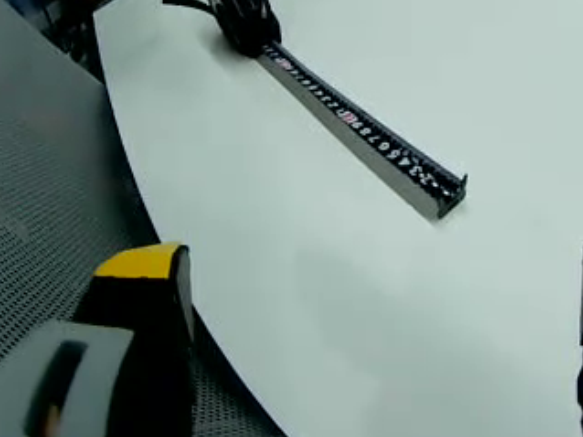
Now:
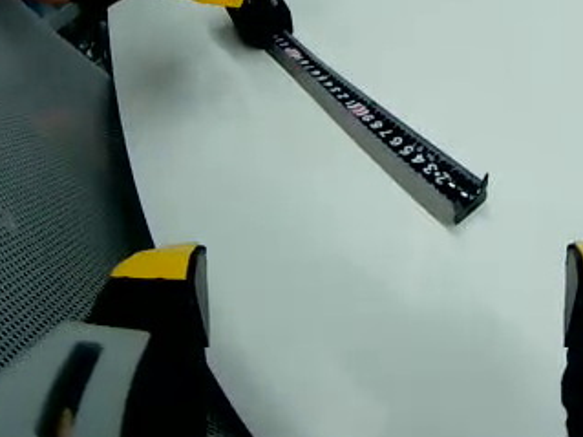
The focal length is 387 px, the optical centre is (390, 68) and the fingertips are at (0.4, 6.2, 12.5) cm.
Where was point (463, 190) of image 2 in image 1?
[445, 189]
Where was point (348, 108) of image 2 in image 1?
[338, 116]
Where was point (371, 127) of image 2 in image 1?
[361, 133]
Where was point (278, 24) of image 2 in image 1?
[268, 35]
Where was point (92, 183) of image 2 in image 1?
[96, 190]
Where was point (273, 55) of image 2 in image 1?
[263, 65]
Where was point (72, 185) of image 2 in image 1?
[78, 194]
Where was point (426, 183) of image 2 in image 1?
[412, 184]
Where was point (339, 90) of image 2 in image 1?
[329, 99]
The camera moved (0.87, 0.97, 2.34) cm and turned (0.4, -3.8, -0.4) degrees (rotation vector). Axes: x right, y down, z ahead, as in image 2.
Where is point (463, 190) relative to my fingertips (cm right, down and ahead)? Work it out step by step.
Match in image 1: (445, 189)
Lens distortion: small
Corrected for the turn = (445, 189) rotated by (-0.4, 3.8, 0.4) degrees = (471, 194)
Parallax in x = 471 − 463 = 8 px, too small to triangulate
Depth by eye ≈ 19.2 cm
Right of the camera ≈ 3.8 cm
Down from the camera ≈ 6.4 cm
Offset = (right, down, depth) − fingertips = (3.8, 6.4, 19.2) − (0.4, 6.2, 12.5) = (3.4, 0.2, 6.7) cm
Between the fingers? no
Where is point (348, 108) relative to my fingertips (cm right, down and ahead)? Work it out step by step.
Match in image 1: (338, 116)
Lens distortion: small
Corrected for the turn = (338, 116) rotated by (-0.4, 3.8, 0.4) degrees = (364, 118)
Parallax in x = 364 − 348 = 16 px
Pixels from centre = 364 − 390 = -26 px
Depth = (focal length × move right − pixels from centre × move ahead) ÷ parallax = (387 × 0.87 − (-26) × 2.34) ÷ 16 = (336.69 − (-60.84)) ÷ 16 = 397.53 ÷ 16 = 24.8 cm
Right of the camera = (x − centre x) × depth ÷ focal length = (348 − 390) × 24.8 ÷ 387 = -2.7 cm
Down from the camera = (y − centre y) × depth ÷ focal length = (108 − 68) × 24.8 ÷ 387 = 2.6 cm
Offset = (right, down, depth) − fingertips = (-2.7, 2.6, 24.8) − (0.4, 6.2, 12.5) = (-3.1, -3.6, 12.3) cm
Between the fingers? no
